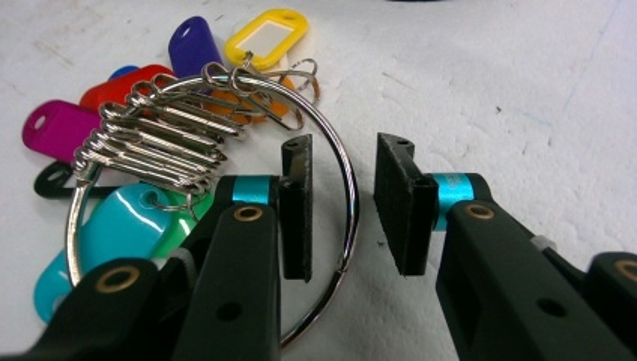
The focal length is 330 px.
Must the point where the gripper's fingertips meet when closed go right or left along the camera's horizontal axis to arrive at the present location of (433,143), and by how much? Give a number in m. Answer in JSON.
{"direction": "right", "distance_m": 0.033}

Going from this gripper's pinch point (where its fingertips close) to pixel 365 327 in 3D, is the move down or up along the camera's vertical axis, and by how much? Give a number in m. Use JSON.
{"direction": "down", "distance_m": 0.035}

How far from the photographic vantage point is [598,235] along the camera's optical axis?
0.10 m

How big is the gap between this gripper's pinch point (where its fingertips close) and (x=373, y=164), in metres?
0.02

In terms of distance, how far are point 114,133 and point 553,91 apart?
0.510 ft

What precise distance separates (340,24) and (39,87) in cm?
13.3

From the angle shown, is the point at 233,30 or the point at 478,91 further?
the point at 233,30

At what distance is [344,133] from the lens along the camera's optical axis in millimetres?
121

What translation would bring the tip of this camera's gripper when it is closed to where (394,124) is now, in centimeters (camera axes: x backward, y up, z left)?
(-0.9, 2.7, -2.0)

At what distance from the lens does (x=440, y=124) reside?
0.12m

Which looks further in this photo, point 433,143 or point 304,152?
point 433,143

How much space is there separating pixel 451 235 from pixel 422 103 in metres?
0.07

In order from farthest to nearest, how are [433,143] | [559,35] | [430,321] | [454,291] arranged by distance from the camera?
[559,35] → [433,143] → [430,321] → [454,291]

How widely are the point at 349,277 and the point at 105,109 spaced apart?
3.47 inches

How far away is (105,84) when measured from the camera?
122mm

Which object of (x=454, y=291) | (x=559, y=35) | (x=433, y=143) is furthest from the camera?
(x=559, y=35)

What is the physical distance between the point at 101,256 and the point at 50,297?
0.053 ft

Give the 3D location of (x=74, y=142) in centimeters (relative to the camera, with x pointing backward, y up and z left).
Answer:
(-11.2, 1.3, 8.4)

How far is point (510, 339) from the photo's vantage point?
0.05m

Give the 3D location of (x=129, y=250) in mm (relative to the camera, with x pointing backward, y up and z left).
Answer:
(-99, -21, 57)

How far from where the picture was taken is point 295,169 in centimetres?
8.0

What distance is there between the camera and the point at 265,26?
140 millimetres

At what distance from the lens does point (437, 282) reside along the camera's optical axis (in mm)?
77

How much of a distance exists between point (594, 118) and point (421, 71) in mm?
65

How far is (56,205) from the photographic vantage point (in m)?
0.11

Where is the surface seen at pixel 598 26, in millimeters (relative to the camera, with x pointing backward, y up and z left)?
(-141, 66, -121)
